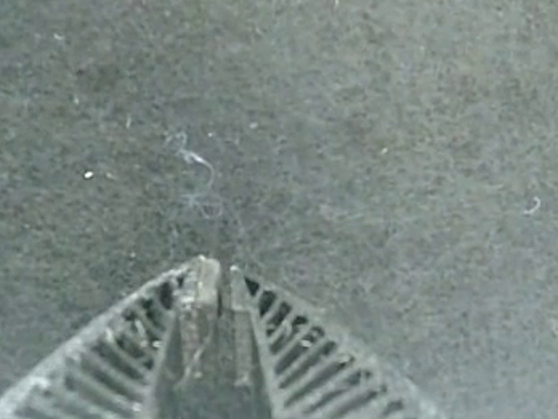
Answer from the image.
camera-to-point (x=355, y=103) distance: 14 centimeters
point (x=39, y=142) z distance from camera: 14 centimeters
depth to point (x=154, y=132): 14 centimeters
point (x=175, y=8) z distance from camera: 14 centimeters
depth to point (x=555, y=47): 14 centimeters
point (x=0, y=119) range from camera: 14 centimeters
estimated 3D distance, point (x=504, y=347) to point (x=175, y=8): 9 centimeters
point-to-point distance point (x=0, y=119)–point (x=555, y=47): 11 centimeters
